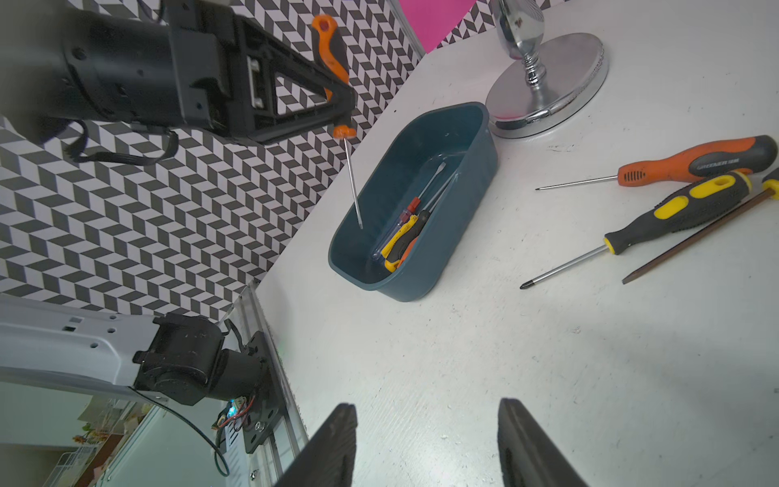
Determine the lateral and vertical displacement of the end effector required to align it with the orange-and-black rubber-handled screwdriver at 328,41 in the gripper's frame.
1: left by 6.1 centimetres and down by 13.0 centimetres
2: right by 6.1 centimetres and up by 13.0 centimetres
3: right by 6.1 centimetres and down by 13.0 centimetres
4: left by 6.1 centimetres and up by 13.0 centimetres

4

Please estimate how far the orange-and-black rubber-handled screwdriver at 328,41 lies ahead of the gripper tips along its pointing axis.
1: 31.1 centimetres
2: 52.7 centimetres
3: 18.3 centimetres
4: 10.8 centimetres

3

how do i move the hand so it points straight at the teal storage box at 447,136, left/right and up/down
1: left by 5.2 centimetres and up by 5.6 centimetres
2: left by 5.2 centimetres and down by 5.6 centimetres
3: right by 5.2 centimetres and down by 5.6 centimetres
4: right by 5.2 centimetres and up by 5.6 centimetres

4

